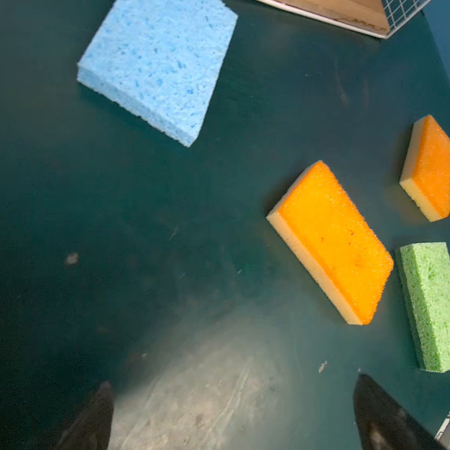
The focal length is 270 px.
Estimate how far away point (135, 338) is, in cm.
14.8
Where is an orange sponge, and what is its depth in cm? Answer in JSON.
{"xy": [316, 219], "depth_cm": 20.9}
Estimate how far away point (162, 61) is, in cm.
17.0
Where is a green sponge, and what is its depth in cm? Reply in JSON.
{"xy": [434, 304], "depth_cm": 26.5}
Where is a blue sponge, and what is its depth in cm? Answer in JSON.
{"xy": [155, 53], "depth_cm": 16.9}
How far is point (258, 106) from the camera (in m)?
0.225
